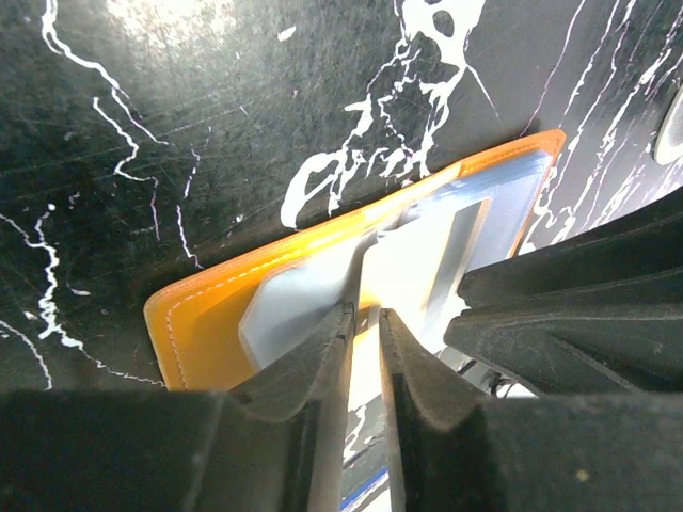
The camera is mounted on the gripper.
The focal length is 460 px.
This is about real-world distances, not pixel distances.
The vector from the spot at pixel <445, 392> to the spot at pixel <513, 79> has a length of 104 mm.
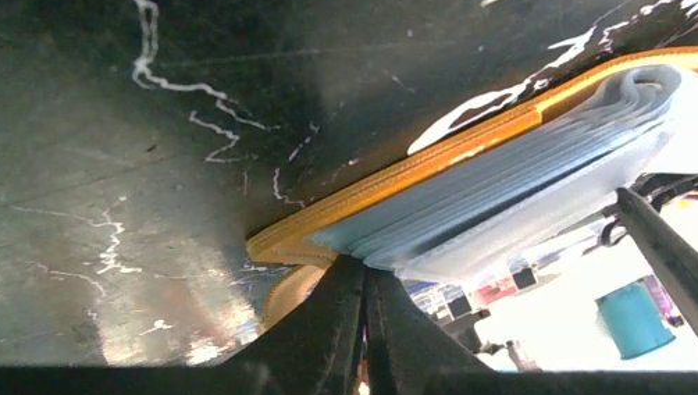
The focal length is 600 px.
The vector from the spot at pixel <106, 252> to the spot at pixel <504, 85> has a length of 64 mm.
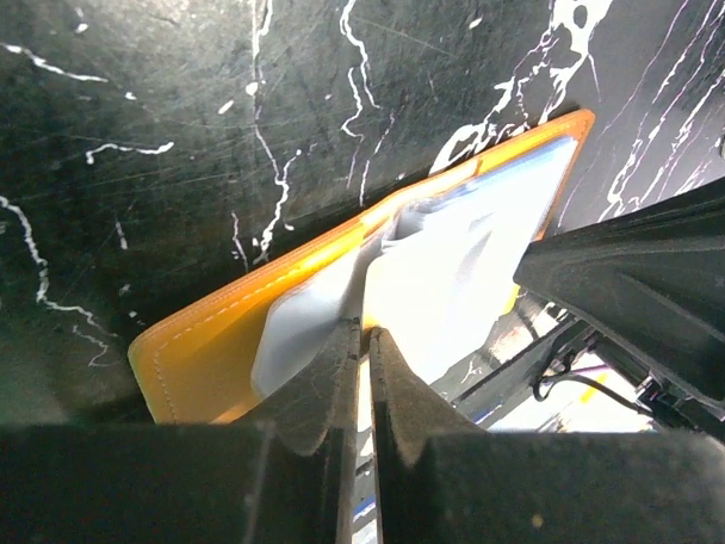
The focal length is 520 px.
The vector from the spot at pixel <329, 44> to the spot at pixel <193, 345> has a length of 67 mm.
